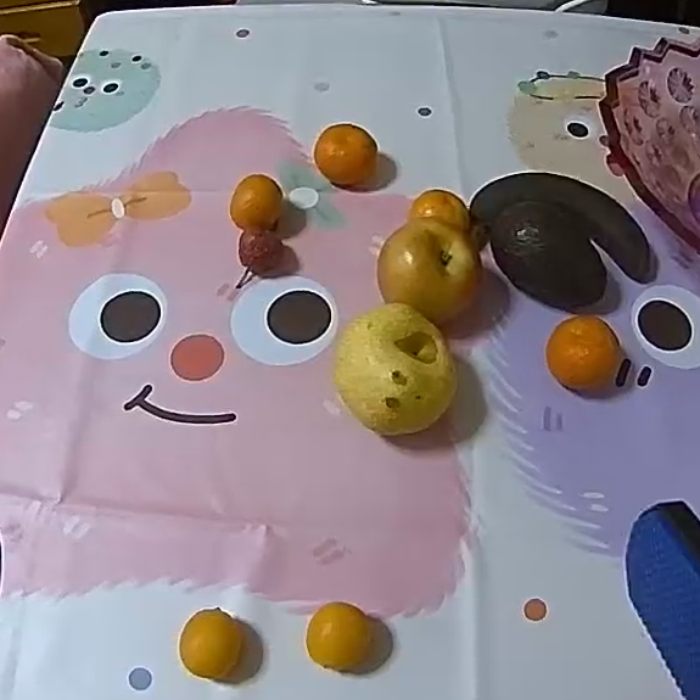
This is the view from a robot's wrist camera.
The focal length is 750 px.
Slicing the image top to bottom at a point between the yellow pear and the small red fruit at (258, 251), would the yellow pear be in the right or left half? right
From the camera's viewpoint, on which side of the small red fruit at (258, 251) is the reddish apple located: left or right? right
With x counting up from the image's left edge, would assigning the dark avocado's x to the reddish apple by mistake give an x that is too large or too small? too large
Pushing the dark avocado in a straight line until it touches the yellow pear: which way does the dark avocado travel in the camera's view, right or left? left
